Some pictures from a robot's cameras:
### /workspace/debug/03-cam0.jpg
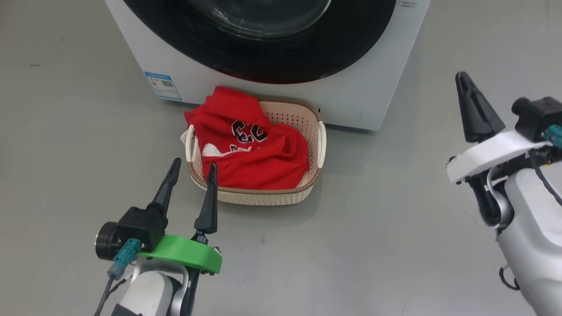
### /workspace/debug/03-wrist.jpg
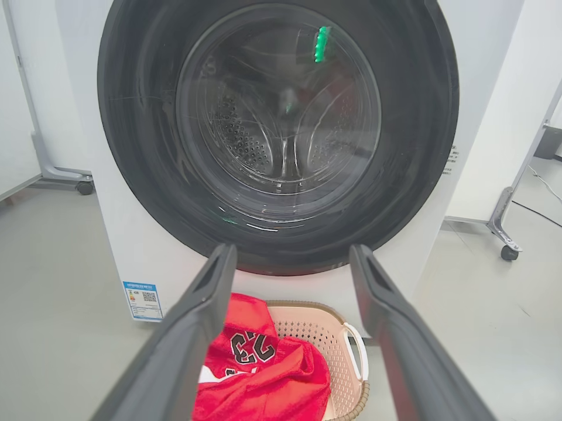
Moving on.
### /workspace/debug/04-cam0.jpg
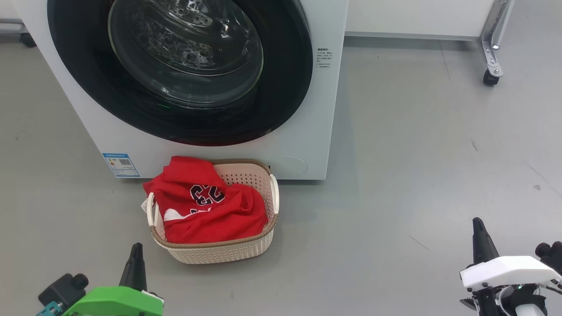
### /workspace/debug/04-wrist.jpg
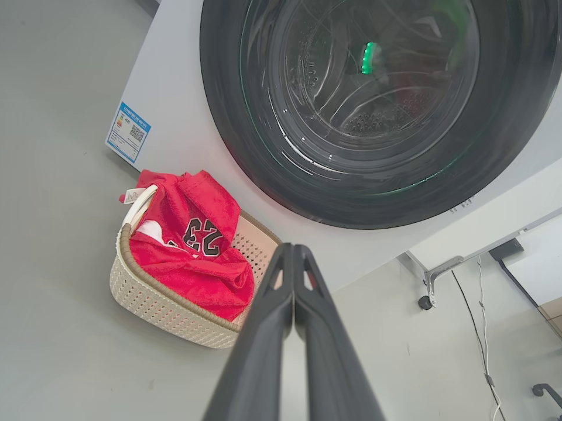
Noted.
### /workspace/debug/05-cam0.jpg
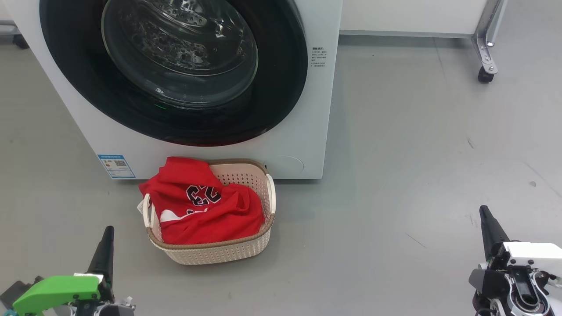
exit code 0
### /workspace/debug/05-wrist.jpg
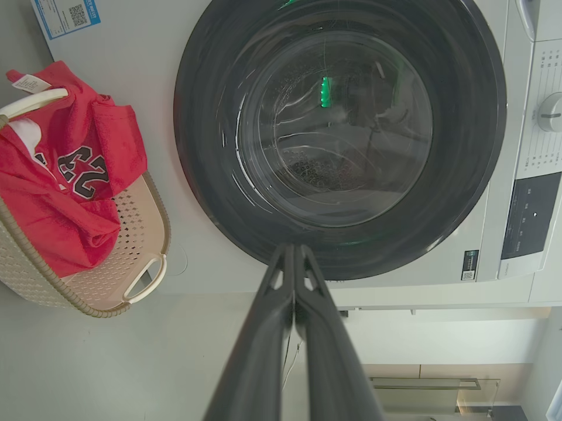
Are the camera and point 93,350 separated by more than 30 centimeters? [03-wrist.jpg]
yes

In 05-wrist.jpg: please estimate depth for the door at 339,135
approx. 49.0 centimeters

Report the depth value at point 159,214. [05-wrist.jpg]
approx. 53.0 centimeters

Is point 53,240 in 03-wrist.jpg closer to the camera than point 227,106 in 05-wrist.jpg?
no

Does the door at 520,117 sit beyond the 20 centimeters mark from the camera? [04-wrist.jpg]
yes

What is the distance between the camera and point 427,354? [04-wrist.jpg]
approx. 100.4 centimeters

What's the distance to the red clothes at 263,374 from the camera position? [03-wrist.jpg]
approx. 46.9 centimeters

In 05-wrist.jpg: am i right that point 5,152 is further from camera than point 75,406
no

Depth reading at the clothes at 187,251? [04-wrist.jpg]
approx. 53.2 centimeters

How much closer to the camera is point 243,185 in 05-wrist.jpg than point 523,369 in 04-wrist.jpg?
117.4 centimeters

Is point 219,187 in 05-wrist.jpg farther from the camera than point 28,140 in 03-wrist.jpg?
no

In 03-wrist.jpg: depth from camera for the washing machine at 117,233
approx. 52.8 centimeters

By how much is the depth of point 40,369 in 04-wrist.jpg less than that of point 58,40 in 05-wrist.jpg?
10.8 centimeters

